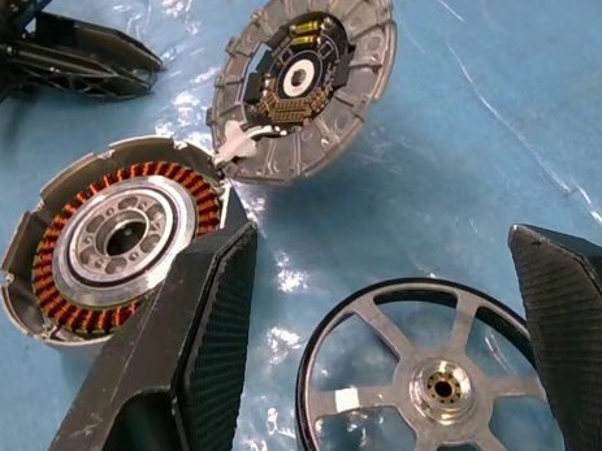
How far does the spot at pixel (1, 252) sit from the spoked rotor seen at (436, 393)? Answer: 21.3cm
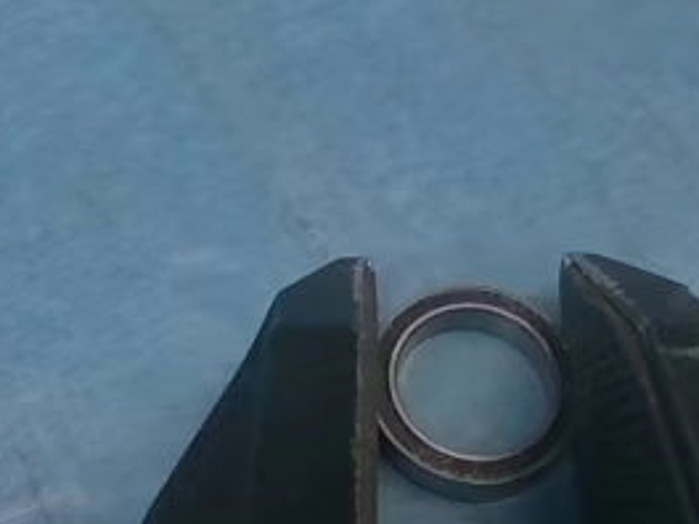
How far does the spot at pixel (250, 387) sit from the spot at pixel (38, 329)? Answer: 3.4cm
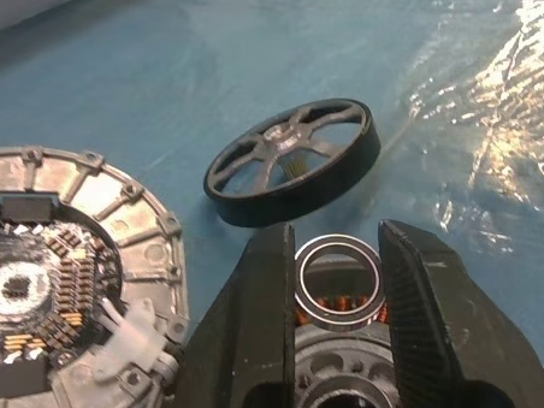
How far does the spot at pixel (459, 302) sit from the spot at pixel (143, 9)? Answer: 59.0cm
